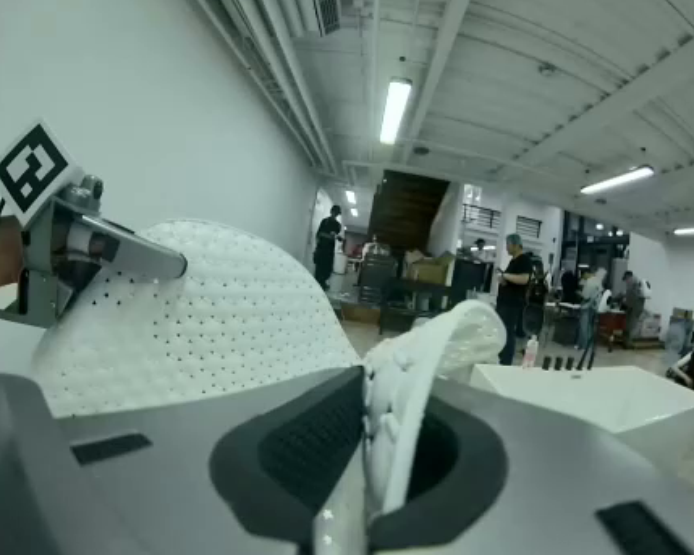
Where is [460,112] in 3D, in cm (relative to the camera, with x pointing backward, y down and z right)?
(-222.8, -189.4, 129.3)

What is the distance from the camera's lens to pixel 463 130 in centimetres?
258.4

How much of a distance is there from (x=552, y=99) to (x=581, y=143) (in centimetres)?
98.3

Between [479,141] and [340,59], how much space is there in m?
2.158

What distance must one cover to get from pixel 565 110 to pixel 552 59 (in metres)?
0.795

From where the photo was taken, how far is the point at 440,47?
123.5 cm

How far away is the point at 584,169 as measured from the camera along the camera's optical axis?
239.3 cm

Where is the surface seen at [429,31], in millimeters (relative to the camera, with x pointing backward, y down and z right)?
(-1259, -1905, 609)

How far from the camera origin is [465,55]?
1.401 m

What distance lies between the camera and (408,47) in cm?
148.5

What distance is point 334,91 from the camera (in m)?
2.332

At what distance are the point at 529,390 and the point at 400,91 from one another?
92.30 inches

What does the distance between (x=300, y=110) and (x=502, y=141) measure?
8.683ft

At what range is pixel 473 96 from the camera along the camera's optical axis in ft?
6.209

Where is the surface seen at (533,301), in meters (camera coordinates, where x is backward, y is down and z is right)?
(-3.041, 0.432, 2.749)

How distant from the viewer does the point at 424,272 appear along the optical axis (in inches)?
150.24

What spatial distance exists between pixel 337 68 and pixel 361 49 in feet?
1.314

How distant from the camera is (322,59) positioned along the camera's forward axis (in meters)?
1.820
